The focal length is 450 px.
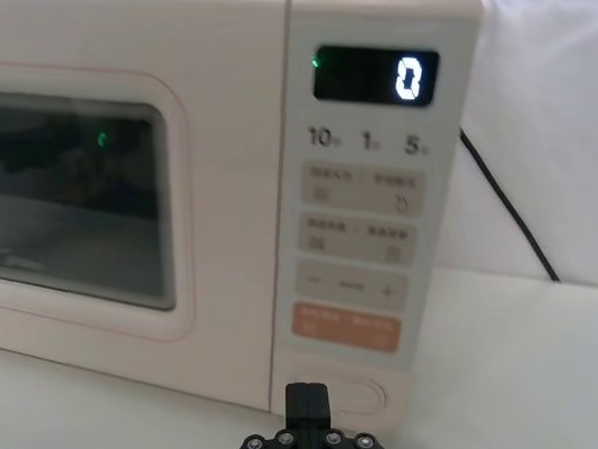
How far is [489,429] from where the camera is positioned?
0.281m

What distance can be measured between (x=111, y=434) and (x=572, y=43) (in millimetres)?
489

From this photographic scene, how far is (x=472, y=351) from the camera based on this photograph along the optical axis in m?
0.353

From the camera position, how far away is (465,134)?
1.556ft

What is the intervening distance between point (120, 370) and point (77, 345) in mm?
34

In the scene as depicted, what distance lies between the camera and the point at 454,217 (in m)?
0.513

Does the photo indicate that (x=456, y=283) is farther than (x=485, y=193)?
No

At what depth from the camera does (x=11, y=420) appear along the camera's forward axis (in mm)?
263

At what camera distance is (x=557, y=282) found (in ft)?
1.524

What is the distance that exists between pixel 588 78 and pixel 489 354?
27.4cm

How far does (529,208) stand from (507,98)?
122 mm

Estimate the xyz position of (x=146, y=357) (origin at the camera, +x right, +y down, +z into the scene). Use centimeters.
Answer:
(-9.8, 8.5, 27.9)

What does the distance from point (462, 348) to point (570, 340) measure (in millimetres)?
97

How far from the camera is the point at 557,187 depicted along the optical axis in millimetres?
470

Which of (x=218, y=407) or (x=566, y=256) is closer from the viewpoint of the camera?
(x=218, y=407)

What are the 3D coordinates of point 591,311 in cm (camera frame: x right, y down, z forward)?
(27.0, 8.1, 41.4)

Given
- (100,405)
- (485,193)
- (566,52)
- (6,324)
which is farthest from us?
(485,193)

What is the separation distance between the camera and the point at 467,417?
28.9cm

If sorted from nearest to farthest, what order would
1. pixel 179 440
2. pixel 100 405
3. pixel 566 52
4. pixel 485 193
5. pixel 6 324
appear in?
pixel 179 440
pixel 100 405
pixel 6 324
pixel 566 52
pixel 485 193

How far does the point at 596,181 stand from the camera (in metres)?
0.457

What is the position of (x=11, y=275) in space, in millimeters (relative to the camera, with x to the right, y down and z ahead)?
(-188, 34, 282)

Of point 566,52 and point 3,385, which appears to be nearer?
point 3,385

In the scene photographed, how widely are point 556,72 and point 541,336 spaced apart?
0.804 feet
